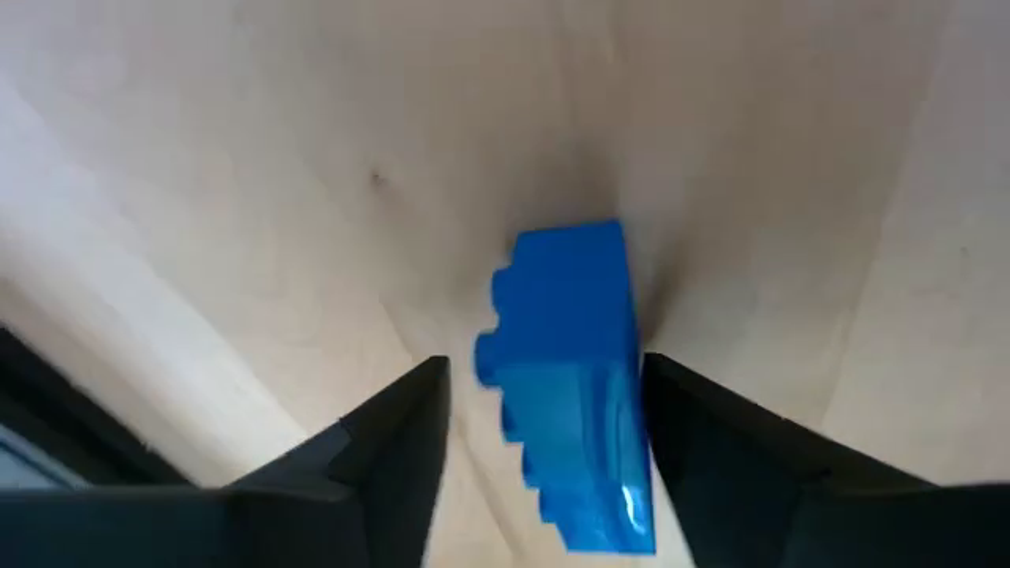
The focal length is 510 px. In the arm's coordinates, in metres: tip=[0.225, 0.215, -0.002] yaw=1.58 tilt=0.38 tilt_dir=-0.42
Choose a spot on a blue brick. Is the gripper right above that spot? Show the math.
Blue brick: pixel (564, 393)
Going straight down, the gripper lands at: (556, 378)
Gap right in the image ≈ 0.002 m
Gap up in the image ≈ 0.022 m, after correcting for the viewing angle (in raw pixels, the point is below the landing spot)
Image right, in the arm's axes = (cos(yaw), sin(yaw)) = (cos(1.58), sin(1.58)) = (-0.009, 1.000)
Image up, in the arm's axes = (-sin(yaw), cos(yaw)) = (-1.000, -0.009)
Move = gap right × image right + gap up × image up = 0.002 × (-0.009, 1.000) + 0.022 × (-1.000, -0.009) = (-0.022, 0.002) m
Goal = tip + move = (0.225, 0.215) + (-0.022, 0.002) = (0.203, 0.217) m
Length of the move = √((-0.022)² + 0.002²) = 0.022 m
Lined up (within 0.02 m)? 0.022 ≥ 0.02, so no
